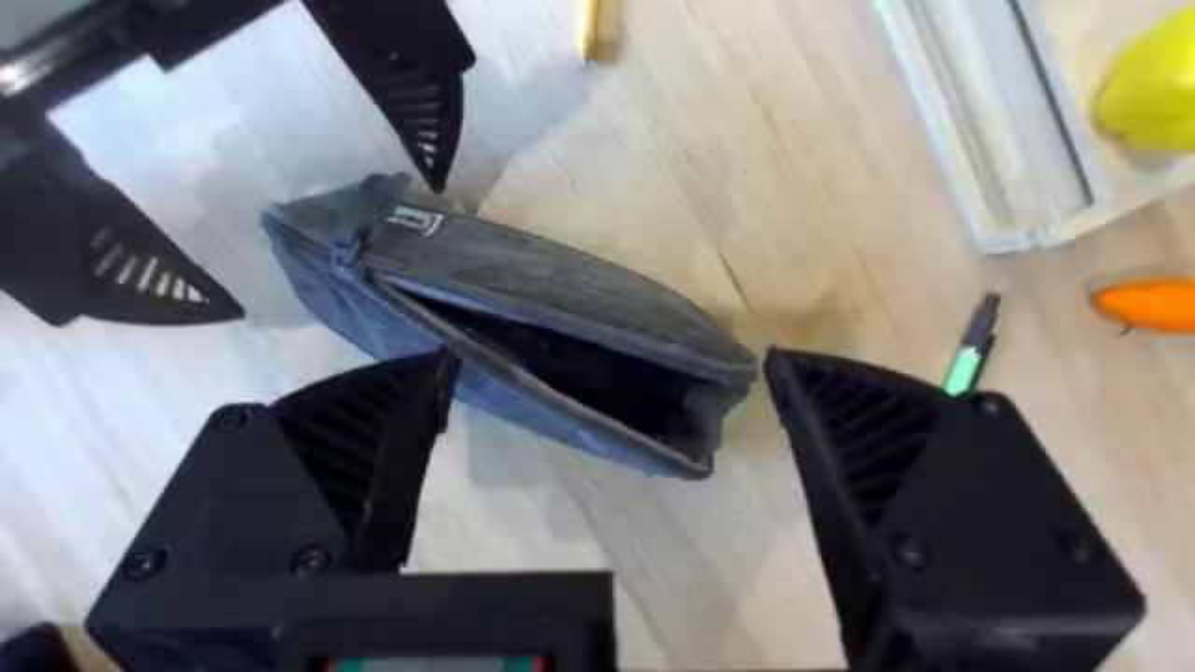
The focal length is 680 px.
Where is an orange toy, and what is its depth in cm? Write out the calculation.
Pixel: (1149, 305)
Opposite edges: (1142, 280), (1142, 327)
Size in pixels = 327 - 280 = 47 px
Real size ≈ 2.5 cm
Distance from the camera = focal length · real size / size in pixels = 680 · 2.5 / 47 = 36.2 cm
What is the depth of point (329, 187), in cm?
37.0
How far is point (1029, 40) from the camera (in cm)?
32.7
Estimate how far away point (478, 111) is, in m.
0.372
